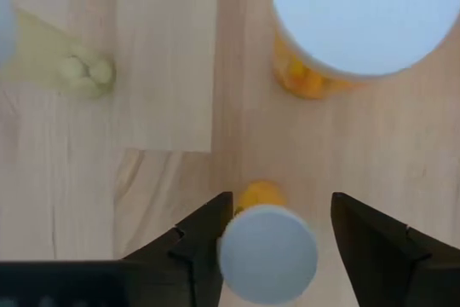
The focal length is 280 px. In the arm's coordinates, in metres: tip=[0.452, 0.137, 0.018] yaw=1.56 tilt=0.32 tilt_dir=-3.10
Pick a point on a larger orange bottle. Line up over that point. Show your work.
Larger orange bottle: pixel (363, 34)
Spot straight below the gripper: (288, 202)
Error right in the picture ≈ 0.013 m
Error up in the picture ≈ 0.048 m
Picture right, in the arm's axes = (cos(yaw), sin(yaw)) = (cos(1.56), sin(1.56)) = (0.011, 1.000)
Picture up, in the arm's axes = (-sin(yaw), cos(yaw)) = (-1.000, 0.011)
Move = error right × picture right + error up × picture up = 0.013 × (0.011, 1.000) + 0.048 × (-1.000, 0.011) = (-0.048, 0.014) m
Target = tip + move = (0.452, 0.137) + (-0.048, 0.014) = (0.404, 0.151) m
Length of the move = √((-0.048)² + 0.014²) = 0.050 m
Lined up before the move (within 0.02 m)? 0.050 ≥ 0.02, so no
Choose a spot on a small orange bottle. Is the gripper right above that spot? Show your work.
Small orange bottle: pixel (267, 254)
Spot straight below the gripper: (288, 202)
Error right in the picture ≈ -0.009 m
Error up in the picture ≈ -0.006 m
Picture right, in the arm's axes = (cos(yaw), sin(yaw)) = (cos(1.56), sin(1.56)) = (0.011, 1.000)
Picture up, in the arm's axes = (-sin(yaw), cos(yaw)) = (-1.000, 0.011)
Move = error right × picture right + error up × picture up = -0.009 × (0.011, 1.000) + (-0.006) × (-1.000, 0.011) = (0.006, -0.009) m
Target = tip + move = (0.452, 0.137) + (0.006, -0.009) = (0.458, 0.128) m
Length of the move = √(0.006² + (-0.009)²) = 0.011 m
Lined up (within 0.02 m)? 0.011 < 0.02, so yes
